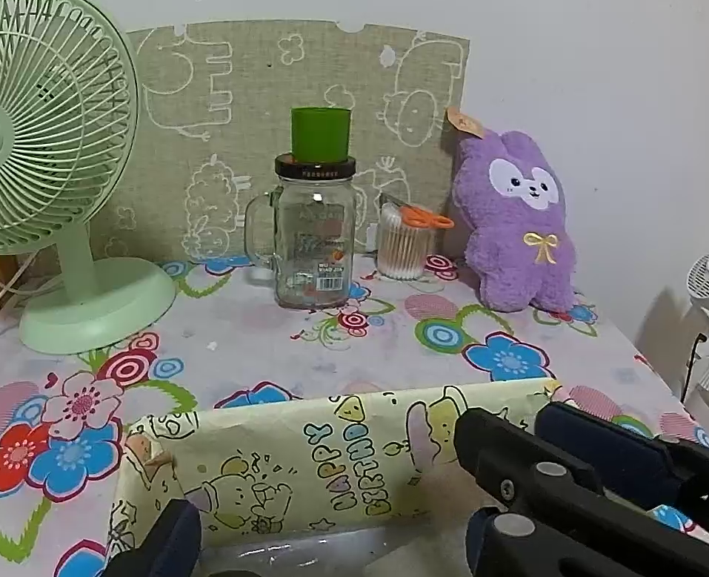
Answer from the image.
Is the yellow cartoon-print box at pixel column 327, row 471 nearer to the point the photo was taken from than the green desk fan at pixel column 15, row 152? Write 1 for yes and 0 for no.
1
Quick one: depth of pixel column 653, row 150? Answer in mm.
576 millimeters
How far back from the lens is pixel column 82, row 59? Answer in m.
0.237 meters
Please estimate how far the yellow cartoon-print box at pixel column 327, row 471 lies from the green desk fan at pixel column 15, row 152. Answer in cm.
28.6 centimeters
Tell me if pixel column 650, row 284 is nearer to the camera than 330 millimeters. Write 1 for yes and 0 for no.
0
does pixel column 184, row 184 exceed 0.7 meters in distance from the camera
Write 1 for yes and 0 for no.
0
